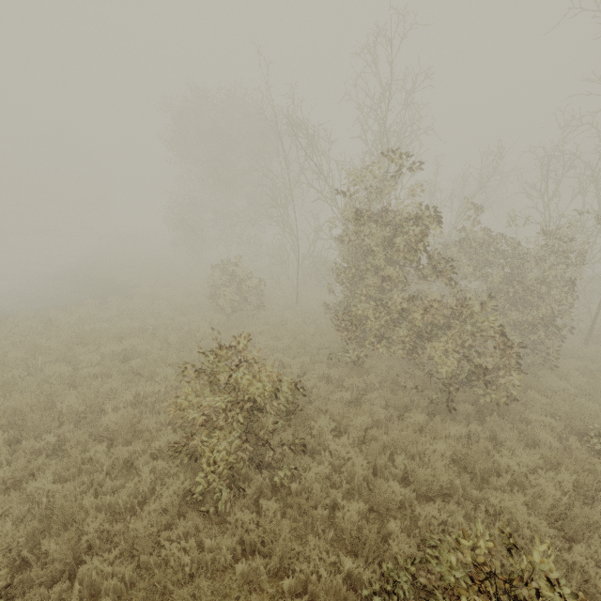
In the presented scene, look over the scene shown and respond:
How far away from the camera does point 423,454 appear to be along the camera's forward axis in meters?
6.25

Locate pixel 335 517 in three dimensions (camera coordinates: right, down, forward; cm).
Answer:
(60, 371, 513)

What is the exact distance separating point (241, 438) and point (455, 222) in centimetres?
1599

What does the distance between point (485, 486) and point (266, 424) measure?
182 inches

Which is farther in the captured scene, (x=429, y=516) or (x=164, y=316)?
(x=164, y=316)

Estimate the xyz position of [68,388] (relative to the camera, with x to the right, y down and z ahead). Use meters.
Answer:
(-6.09, 2.30, 7.88)

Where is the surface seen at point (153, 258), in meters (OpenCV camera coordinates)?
(-14.06, -4.00, 28.75)

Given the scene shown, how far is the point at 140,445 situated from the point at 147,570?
227 centimetres

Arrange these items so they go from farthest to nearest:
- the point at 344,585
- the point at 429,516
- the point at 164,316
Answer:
the point at 164,316 → the point at 429,516 → the point at 344,585

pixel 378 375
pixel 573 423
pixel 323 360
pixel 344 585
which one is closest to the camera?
pixel 344 585

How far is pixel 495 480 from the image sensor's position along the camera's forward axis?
565 centimetres

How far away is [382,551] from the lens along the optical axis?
4.45 meters

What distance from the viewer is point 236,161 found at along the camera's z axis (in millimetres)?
24547

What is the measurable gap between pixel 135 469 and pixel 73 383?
163 inches

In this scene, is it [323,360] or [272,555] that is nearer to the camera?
[272,555]

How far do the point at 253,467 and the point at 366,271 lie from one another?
5.47 meters

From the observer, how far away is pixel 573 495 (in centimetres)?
539

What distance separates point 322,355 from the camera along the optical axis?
10.7 m

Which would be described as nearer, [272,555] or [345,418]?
[272,555]

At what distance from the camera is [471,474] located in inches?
242
